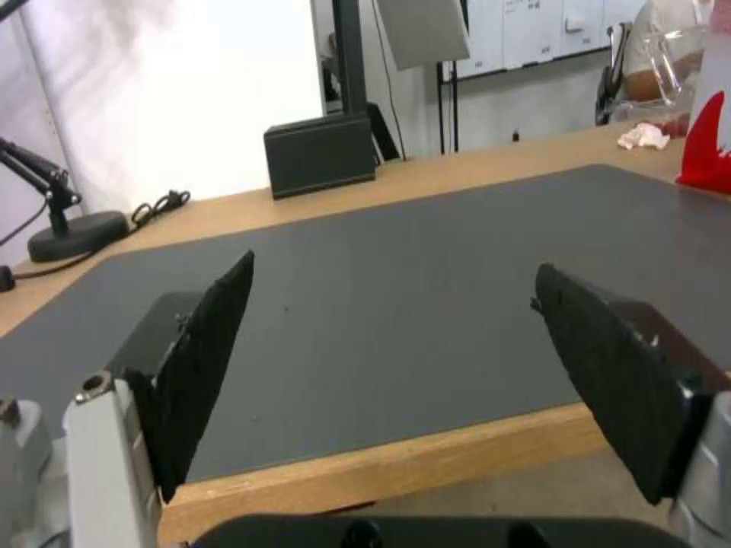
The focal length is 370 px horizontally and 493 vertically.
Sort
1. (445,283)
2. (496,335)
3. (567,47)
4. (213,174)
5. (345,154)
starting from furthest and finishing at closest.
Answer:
(567,47)
(213,174)
(345,154)
(445,283)
(496,335)

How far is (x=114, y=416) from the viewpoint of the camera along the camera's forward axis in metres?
0.07

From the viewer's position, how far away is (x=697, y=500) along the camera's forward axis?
0.07 m

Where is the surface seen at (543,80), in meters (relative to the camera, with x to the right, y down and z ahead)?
(1.451, -1.196, 3.005)

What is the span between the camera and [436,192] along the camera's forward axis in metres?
0.61

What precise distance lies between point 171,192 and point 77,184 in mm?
224

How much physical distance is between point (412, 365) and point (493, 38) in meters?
2.94

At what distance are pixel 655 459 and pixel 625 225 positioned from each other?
397 mm

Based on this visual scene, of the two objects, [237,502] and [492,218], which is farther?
[492,218]

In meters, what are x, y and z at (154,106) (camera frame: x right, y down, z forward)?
(-0.452, -0.272, 0.789)

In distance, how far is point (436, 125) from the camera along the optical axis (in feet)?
10.04

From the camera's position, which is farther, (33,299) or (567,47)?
(567,47)

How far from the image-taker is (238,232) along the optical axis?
583mm

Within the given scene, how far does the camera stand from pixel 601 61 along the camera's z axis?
299.5cm

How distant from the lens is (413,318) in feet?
1.04

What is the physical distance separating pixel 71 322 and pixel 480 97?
309.8 centimetres

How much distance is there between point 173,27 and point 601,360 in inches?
35.19

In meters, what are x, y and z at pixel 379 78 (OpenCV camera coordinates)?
(0.113, -1.169, 2.928)

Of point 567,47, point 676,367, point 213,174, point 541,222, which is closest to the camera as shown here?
point 676,367

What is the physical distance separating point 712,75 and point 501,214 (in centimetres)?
24.1

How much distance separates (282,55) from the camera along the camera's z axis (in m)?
0.78

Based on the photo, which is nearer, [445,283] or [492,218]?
[445,283]

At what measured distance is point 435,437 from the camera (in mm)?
217
